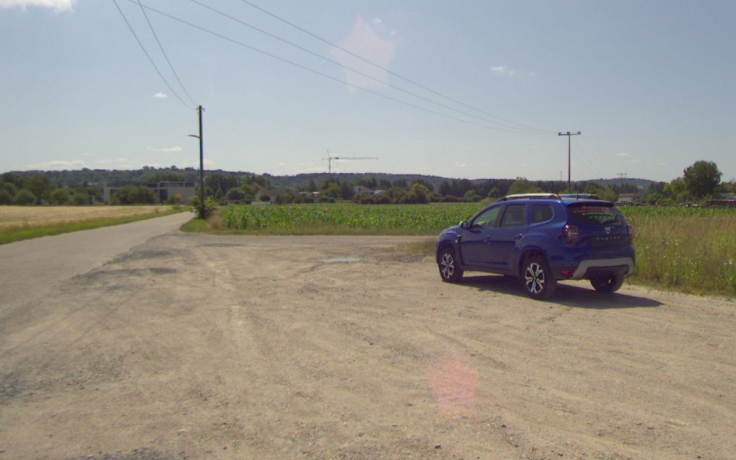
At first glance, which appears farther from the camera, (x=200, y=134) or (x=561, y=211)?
(x=200, y=134)

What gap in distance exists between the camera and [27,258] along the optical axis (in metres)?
15.0

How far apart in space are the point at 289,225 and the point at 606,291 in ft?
60.2

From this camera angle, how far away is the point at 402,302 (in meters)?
8.55

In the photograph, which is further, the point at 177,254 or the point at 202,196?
the point at 202,196

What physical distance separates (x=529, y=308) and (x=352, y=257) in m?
8.03

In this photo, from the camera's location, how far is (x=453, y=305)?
27.4 ft

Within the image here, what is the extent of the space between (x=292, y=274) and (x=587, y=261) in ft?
19.8

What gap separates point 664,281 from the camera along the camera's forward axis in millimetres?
10317

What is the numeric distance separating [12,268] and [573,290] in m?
11.4

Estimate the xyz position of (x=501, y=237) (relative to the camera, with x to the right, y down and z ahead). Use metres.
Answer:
(2.34, 0.12, 9.91)

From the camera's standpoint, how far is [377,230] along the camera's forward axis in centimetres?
2516

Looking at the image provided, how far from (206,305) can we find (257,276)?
11.8 ft

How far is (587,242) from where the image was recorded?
8.79m

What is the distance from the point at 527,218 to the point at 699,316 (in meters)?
3.08

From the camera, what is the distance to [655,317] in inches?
281

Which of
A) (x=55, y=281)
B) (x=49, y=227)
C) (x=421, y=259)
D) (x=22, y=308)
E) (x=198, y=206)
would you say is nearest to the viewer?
(x=22, y=308)

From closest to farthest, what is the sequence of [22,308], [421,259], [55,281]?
[22,308]
[55,281]
[421,259]

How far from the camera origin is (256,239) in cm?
2183

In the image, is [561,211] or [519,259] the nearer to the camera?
[561,211]

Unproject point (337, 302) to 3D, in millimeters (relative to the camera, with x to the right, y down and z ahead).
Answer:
(-438, 1035, 8830)

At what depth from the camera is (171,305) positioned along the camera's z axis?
28.3 feet

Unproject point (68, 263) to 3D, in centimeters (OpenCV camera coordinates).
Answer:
(-688, 72, 1428)
